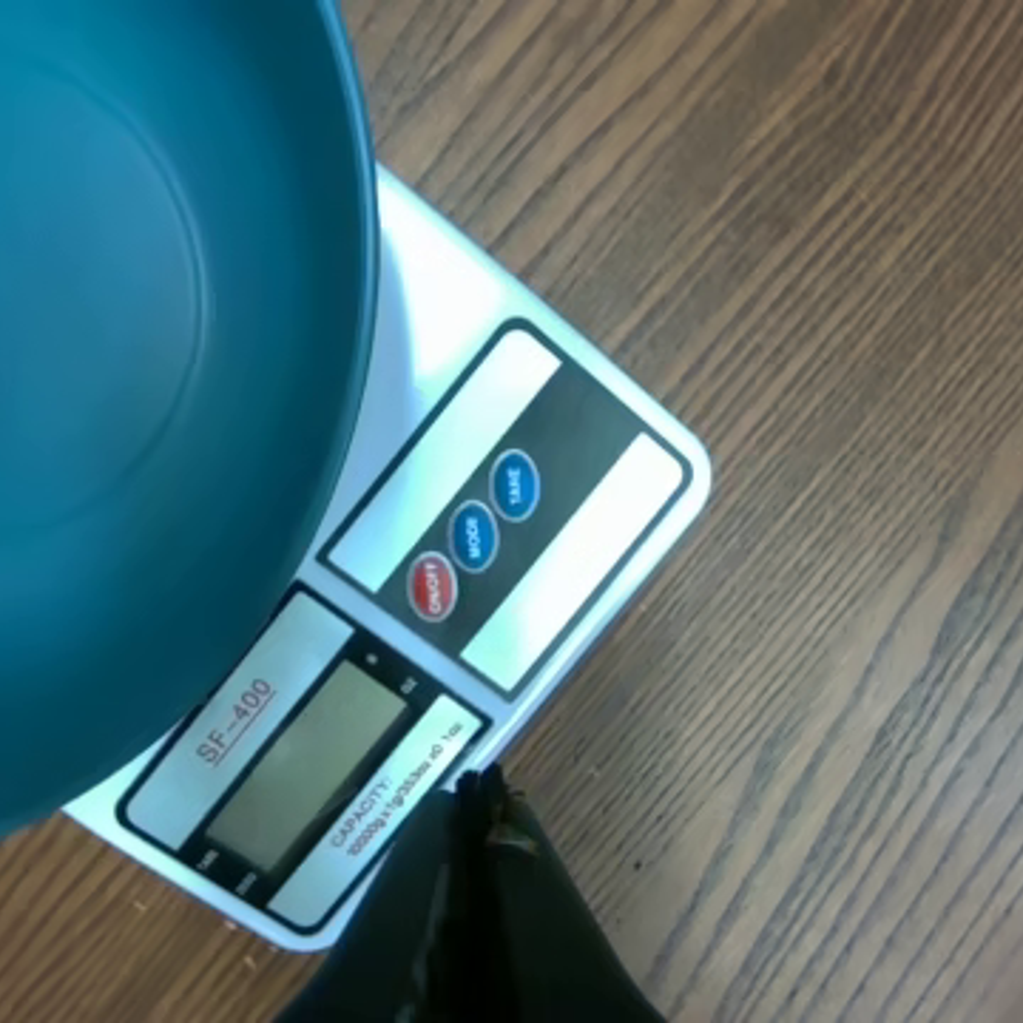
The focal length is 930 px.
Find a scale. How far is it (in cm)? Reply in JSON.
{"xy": [524, 484], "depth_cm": 20.3}
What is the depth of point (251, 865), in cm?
21.1
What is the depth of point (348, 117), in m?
0.11
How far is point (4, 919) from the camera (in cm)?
22.6
